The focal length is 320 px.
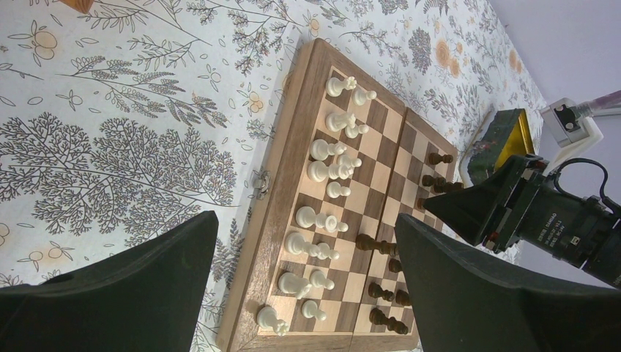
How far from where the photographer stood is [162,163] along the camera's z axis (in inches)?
9.14

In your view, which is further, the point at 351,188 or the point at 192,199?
the point at 351,188

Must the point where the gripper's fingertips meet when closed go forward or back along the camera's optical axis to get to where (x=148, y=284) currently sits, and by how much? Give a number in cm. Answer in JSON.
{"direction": "back", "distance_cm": 6.3}

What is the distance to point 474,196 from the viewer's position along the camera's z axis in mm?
334

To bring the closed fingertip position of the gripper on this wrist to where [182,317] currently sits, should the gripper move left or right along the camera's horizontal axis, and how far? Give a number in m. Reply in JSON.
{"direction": "left", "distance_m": 0.043}

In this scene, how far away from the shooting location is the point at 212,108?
0.832ft

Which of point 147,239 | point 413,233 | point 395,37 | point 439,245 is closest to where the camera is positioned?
point 439,245

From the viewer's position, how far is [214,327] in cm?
26.4

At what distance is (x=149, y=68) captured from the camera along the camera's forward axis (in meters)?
0.22

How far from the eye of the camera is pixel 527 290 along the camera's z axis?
0.06 m

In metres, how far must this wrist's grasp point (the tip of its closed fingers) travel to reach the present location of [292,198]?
0.13

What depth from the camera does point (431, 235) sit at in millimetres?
109

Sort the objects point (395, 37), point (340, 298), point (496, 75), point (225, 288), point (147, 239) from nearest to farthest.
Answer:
point (147, 239) < point (225, 288) < point (340, 298) < point (395, 37) < point (496, 75)

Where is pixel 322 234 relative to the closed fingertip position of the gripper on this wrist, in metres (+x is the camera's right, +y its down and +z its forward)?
(0.012, 0.034, 0.153)

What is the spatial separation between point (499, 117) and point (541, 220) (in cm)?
33.0

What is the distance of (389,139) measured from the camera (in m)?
0.36

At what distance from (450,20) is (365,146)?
0.30m

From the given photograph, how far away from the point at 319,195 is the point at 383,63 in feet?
0.65

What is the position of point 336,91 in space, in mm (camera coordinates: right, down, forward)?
(23, -83, 296)

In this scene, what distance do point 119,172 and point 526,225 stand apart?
0.35 meters

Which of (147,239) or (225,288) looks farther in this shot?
(225,288)

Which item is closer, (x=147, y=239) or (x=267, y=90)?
(x=147, y=239)

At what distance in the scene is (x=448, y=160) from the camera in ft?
1.33

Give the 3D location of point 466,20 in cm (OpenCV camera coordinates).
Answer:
(25.6, -26.4, 51.9)

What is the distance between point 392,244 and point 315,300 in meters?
0.11

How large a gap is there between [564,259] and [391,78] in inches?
10.39

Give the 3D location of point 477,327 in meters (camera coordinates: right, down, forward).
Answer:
(0.041, 0.036, 0.077)
